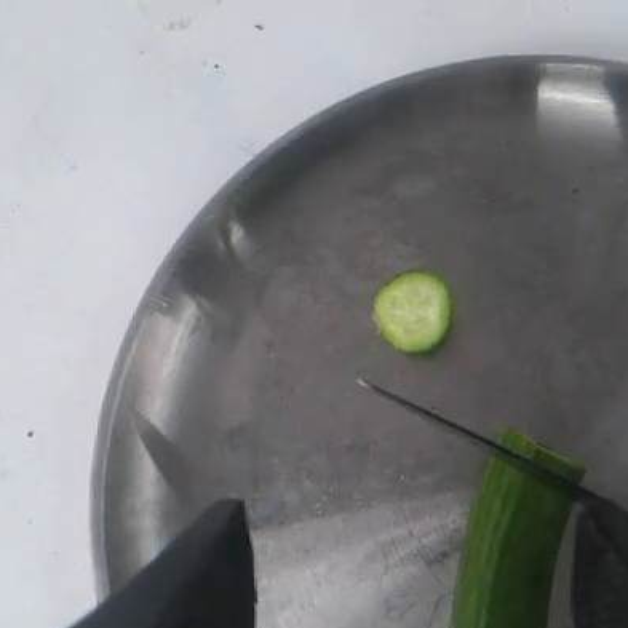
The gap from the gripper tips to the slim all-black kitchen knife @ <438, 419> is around 11.4 cm.
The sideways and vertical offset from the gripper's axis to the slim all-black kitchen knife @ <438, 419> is 0.9 cm right and 2.9 cm down.
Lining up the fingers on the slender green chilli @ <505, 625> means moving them 2.4 cm right and 6.2 cm down.
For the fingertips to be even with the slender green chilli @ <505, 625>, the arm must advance 5.9 cm.
